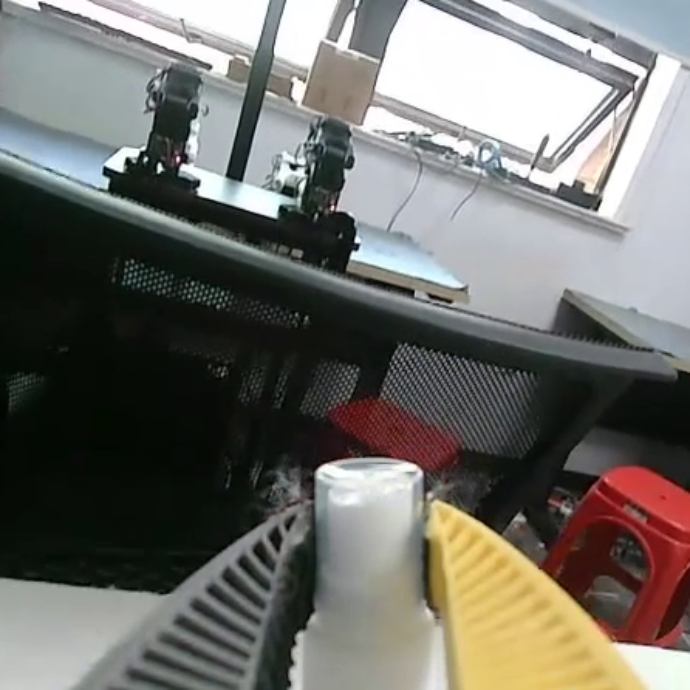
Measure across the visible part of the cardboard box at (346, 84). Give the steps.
Actual span: about 18.4 cm
Edge pixels: (310, 71), (372, 94)
Span in pixels = sqrt((372 - 310)^2 + (94 - 71)^2) = 66 px
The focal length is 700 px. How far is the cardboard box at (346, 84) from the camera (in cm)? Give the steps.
Depth = focal length * actual span / span in pixels = 700 * 18.4 / 66 = 195.2 cm
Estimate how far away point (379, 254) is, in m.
1.680
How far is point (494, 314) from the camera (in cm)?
229.1
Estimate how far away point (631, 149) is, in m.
2.318
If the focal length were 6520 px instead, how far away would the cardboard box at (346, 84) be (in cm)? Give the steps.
Depth = focal length * actual span / span in pixels = 6520 * 18.4 / 66 = 1817.7 cm
